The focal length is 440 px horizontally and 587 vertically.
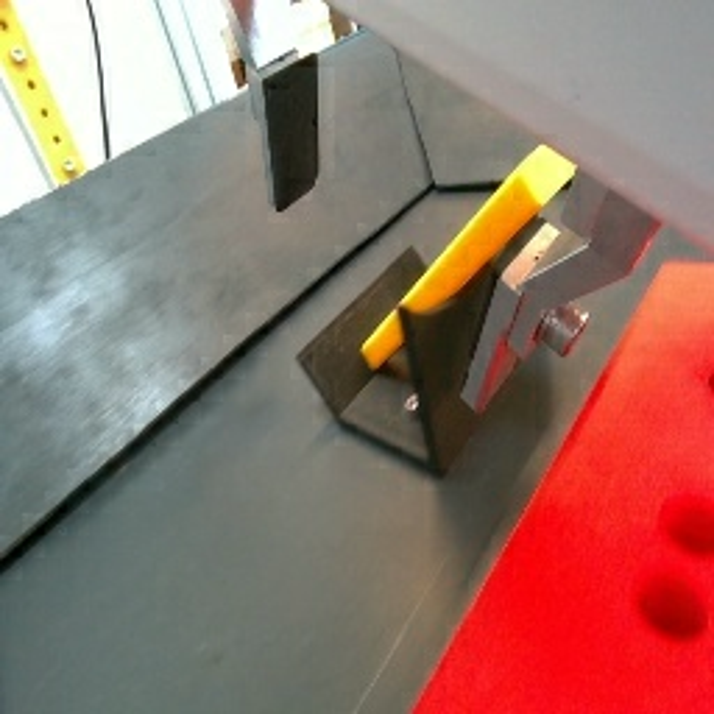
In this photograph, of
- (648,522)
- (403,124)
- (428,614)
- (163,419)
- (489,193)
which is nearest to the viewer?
(648,522)

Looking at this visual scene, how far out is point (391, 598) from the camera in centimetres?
18.7

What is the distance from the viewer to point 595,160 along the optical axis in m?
0.063

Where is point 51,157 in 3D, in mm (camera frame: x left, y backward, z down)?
(304, -443, -156)

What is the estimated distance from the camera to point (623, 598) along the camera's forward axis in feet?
0.353

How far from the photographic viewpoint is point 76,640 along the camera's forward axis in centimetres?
23.1

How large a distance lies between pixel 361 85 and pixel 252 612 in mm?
507

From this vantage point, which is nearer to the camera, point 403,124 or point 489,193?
point 489,193

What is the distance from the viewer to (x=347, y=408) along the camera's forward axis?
27.8 centimetres

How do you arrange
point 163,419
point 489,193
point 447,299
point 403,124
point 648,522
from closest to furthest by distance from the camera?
point 648,522 → point 447,299 → point 163,419 → point 489,193 → point 403,124

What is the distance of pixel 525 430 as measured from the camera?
0.740 feet

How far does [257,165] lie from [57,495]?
0.984 ft

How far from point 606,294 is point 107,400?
36.6 cm

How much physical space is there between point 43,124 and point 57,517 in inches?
11.94

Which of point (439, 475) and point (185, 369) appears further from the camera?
point (185, 369)

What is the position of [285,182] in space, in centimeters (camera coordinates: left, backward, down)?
(2.3, -15.8, -4.8)

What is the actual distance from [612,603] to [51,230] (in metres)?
0.445

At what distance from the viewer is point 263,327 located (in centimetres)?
40.6

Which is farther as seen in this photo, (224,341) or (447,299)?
(224,341)

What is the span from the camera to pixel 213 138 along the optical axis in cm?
46.5

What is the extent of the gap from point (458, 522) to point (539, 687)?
10.1 cm

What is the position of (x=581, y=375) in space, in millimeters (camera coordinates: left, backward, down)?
(-128, -239, 6)

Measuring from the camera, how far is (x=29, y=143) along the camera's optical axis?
45.9 cm
